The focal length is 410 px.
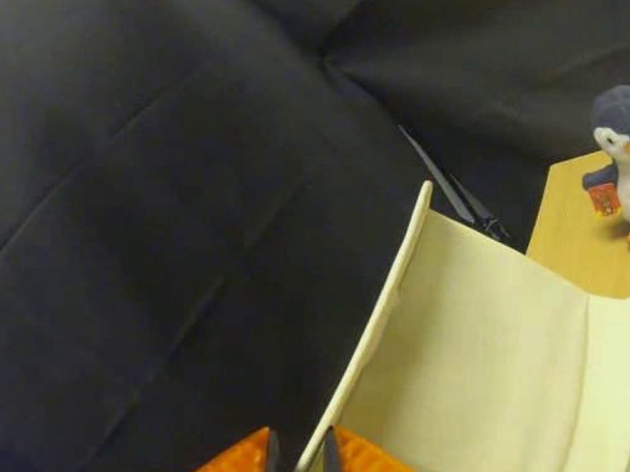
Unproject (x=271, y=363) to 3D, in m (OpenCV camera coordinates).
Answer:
(-0.082, 0.279, 0.744)

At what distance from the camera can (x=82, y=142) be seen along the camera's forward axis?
0.614 metres

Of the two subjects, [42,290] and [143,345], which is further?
[143,345]

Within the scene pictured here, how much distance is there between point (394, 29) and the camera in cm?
80.6

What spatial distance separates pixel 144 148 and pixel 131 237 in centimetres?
18.9

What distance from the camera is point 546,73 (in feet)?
2.244

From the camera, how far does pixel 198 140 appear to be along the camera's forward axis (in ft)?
2.411

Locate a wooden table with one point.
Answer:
(582, 250)

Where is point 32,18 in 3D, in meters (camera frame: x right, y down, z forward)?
(-0.559, -0.537, 0.565)

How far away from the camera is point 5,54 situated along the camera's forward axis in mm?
532

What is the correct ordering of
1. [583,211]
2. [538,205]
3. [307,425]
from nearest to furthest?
1. [583,211]
2. [307,425]
3. [538,205]

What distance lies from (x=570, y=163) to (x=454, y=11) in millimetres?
429

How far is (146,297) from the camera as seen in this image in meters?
0.638

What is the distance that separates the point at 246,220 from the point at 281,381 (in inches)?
14.42

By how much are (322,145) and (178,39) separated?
41.9 cm

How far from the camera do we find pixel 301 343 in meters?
0.784

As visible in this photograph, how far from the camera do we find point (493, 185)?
1047 millimetres

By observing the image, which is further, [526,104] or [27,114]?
[526,104]
